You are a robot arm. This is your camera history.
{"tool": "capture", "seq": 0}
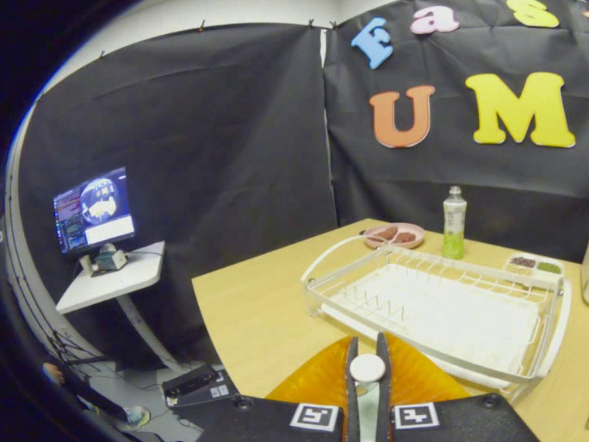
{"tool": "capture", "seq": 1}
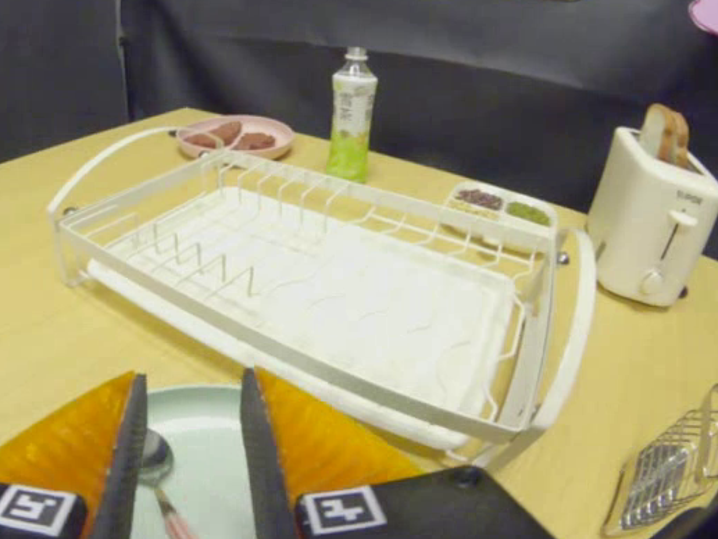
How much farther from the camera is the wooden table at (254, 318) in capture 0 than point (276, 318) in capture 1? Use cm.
9.4 cm
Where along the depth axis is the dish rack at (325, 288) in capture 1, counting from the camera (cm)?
41.3 cm
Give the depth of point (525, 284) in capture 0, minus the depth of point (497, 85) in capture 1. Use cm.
-39.7 cm
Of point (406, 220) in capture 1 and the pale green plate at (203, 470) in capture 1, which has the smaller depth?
the pale green plate at (203, 470) in capture 1
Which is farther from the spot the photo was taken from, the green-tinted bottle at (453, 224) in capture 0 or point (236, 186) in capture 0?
point (236, 186) in capture 0
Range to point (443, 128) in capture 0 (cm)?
71.9 cm
